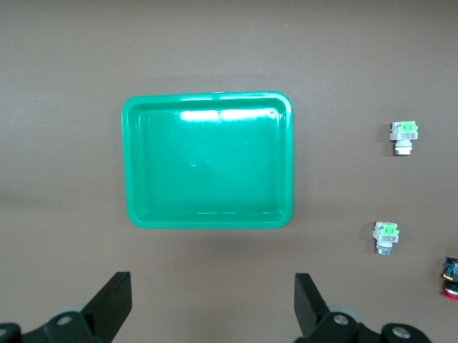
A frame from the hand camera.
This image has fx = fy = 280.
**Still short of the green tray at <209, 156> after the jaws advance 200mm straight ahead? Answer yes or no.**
yes

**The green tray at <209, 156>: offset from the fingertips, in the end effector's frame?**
left by 35mm, then up by 63mm, then forward by 406mm

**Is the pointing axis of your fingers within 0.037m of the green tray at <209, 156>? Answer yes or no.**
no

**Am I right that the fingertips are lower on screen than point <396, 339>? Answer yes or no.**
no

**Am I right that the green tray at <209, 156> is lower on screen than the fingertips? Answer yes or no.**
no

